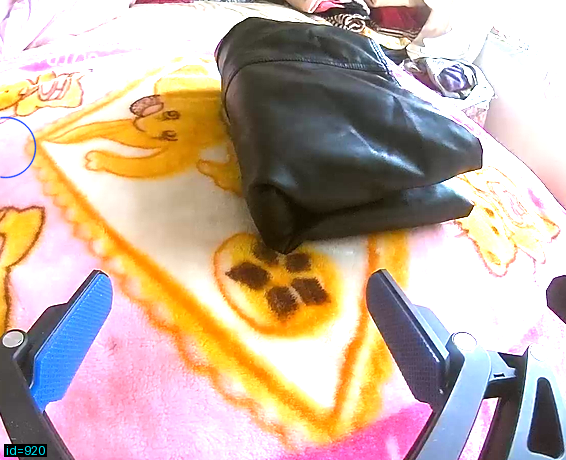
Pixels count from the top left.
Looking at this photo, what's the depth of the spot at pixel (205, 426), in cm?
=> 13.9 centimetres
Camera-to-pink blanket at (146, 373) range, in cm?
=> 14.8 centimetres
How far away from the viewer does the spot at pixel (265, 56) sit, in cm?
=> 28.0 centimetres
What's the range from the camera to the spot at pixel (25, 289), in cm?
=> 15.7 centimetres
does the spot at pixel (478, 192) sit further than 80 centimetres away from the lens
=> no
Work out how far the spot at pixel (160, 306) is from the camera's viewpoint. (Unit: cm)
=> 17.8 centimetres
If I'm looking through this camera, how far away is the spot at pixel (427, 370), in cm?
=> 7.5 centimetres
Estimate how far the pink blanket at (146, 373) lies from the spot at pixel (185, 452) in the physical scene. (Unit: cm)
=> 4.9 centimetres
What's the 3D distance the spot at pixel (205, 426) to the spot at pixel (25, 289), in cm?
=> 14.7 centimetres
